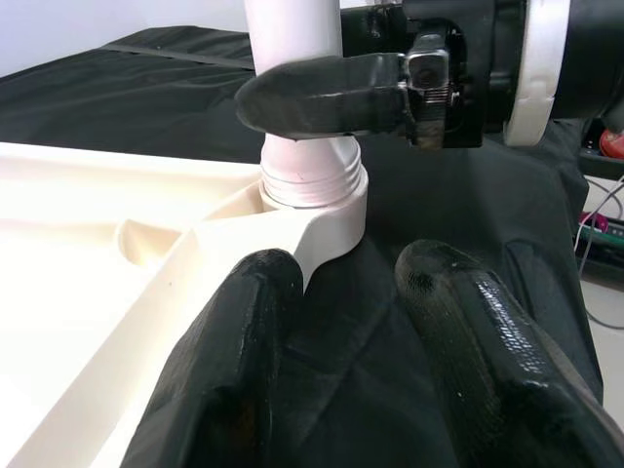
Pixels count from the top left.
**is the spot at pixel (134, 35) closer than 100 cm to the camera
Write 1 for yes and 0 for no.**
1

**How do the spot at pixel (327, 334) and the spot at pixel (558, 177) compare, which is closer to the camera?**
spot at pixel (327, 334)

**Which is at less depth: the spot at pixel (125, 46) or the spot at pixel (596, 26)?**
spot at pixel (596, 26)

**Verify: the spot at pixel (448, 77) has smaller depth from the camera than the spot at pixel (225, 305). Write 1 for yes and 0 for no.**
0

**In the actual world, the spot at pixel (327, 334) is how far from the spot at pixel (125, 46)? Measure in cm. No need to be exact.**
56

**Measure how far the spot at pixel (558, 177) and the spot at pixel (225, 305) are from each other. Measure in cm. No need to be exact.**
26

